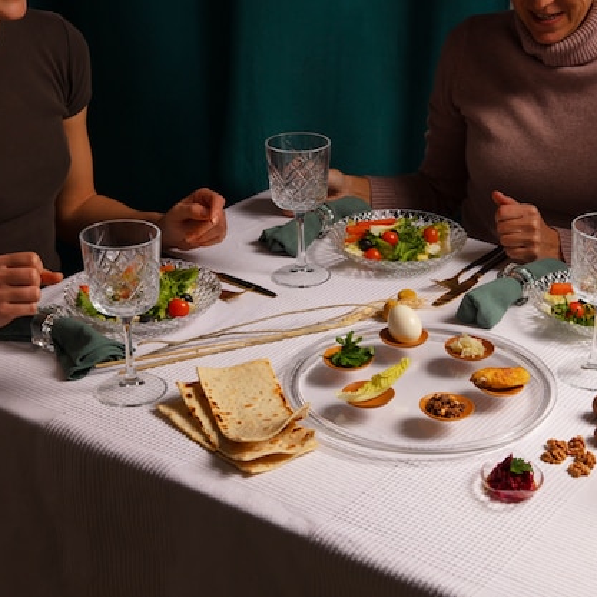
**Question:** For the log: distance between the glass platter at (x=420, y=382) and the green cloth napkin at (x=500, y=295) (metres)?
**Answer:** 0.217 metres

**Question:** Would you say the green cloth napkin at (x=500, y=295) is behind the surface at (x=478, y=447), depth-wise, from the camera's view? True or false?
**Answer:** true

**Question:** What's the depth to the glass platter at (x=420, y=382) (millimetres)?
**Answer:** 1714 millimetres

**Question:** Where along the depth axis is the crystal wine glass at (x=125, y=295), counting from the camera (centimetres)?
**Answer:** 165.4 centimetres

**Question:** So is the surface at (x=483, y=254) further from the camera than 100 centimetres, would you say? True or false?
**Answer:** true

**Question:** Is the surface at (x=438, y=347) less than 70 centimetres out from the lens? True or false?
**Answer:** false

